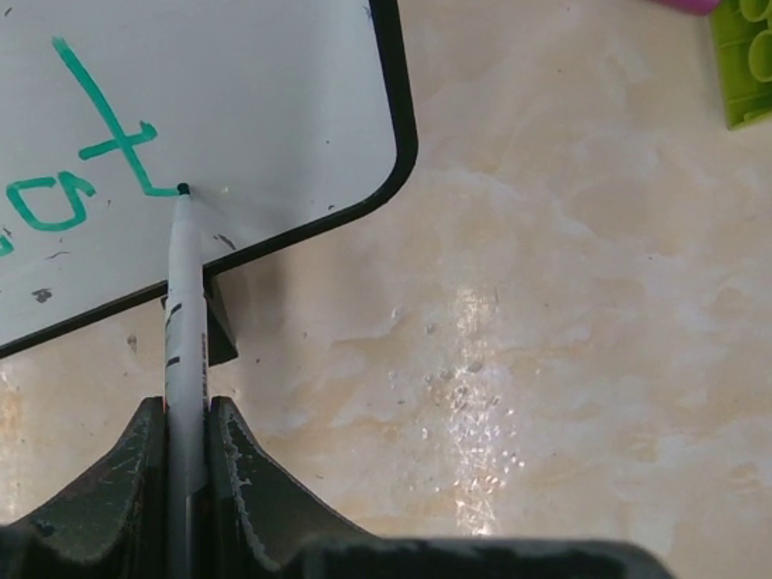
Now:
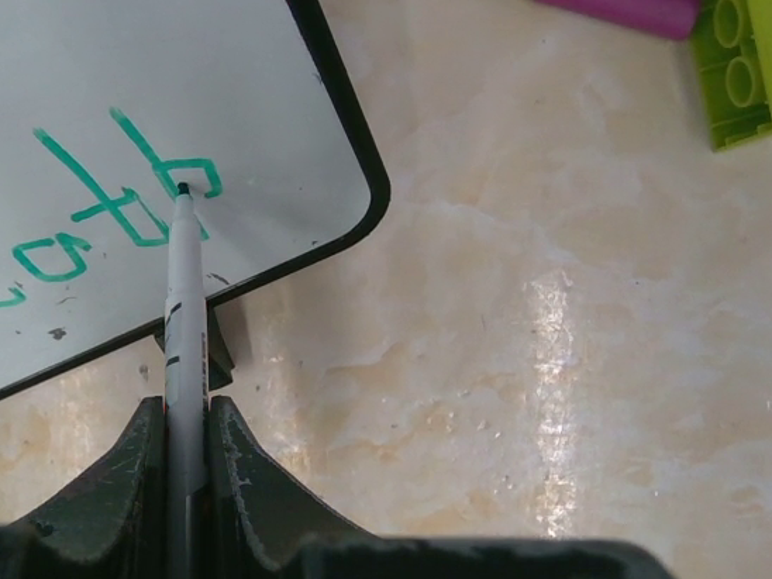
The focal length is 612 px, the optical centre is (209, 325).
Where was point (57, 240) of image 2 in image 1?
[59, 180]
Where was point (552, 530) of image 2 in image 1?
[556, 509]
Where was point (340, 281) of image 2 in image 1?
[351, 248]
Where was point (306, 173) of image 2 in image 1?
[339, 120]
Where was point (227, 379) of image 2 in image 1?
[230, 352]
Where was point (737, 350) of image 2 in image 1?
[742, 326]
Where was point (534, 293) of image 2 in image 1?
[548, 266]
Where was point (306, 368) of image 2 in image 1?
[310, 340]
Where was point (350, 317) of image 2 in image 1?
[358, 287]
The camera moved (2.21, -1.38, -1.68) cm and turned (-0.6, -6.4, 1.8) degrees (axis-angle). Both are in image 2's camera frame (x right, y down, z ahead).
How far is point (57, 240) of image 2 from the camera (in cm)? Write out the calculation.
Same point in image 1: (59, 180)
Lens distortion: small
Corrected for the turn = (59, 180) rotated by (0.6, 6.4, -1.8) degrees = (125, 180)
Disparity in x = 125 - 57 = 68 px
Pixels from centre = 125 - 209 = -84 px
Depth = (focal length * move right - pixels from centre * move ahead) / disparity = (612 * 2.21 - (-84) * (-1.68)) / 68 = (1352.52 - 141.12) / 68 = 1211.4 / 68 = 17.8 cm
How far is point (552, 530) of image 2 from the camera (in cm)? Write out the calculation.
Same point in image 1: (556, 509)
Lens distortion: small
Corrected for the turn = (556, 509) rotated by (0.6, 6.4, -1.8) degrees = (658, 503)
Disparity in x = 658 - 552 = 106 px
Pixels from centre = 658 - 209 = 449 px
Depth = (focal length * move right - pixels from centre * move ahead) / disparity = (612 * 2.21 - 449 * (-1.68)) / 106 = (1352.52 - (-754.32)) / 106 = 2106.84 / 106 = 19.9 cm
